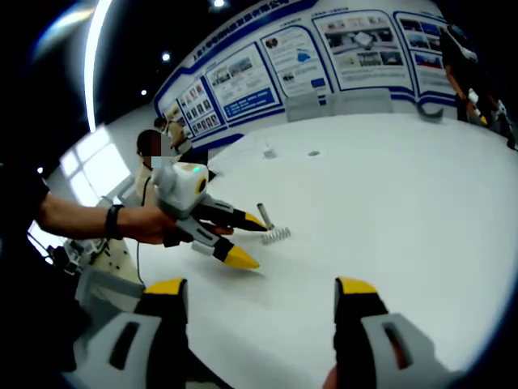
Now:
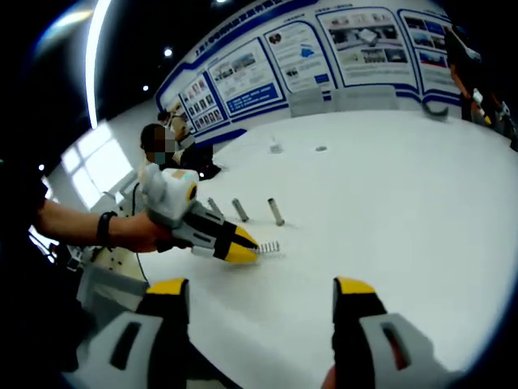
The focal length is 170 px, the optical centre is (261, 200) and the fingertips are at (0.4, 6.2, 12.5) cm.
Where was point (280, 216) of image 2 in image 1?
[269, 221]
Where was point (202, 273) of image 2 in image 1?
[200, 274]
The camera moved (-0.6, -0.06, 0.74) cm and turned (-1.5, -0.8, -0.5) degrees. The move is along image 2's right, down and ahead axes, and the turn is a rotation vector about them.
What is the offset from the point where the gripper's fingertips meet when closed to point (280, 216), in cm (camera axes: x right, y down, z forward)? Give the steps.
Match in image 1: (269, 221)
Lens distortion: small
With the camera's turn undone = (269, 221) rotated by (1.5, 0.8, 0.5) degrees = (271, 217)
Parallax in x = 271 - 280 = -9 px, too small to triangulate
Depth ≈ 30.8 cm
Right of the camera = (x - centre x) · depth / focal length = (280 - 261) · 30.8 / 170 = 3.4 cm
Down from the camera = (y - centre y) · depth / focal length = (216 - 200) · 30.8 / 170 = 2.9 cm
Offset = (right, down, depth) - fingertips = (3.4, 2.9, 30.8) - (0.4, 6.2, 12.5) = (3.0, -3.3, 18.3) cm
Is that point where the fingertips would close? no
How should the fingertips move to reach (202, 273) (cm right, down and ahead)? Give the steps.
Match in image 1: (200, 274)
Lens distortion: too large to triangulate
Depth ≈ 28.3 cm
Right of the camera ≈ -11.0 cm
Down from the camera ≈ 13.5 cm
Offset = (right, down, depth) - fingertips = (-11.0, 13.5, 28.3) - (0.4, 6.2, 12.5) = (-11.4, 7.3, 15.8) cm
Is that point where the fingertips would close? no
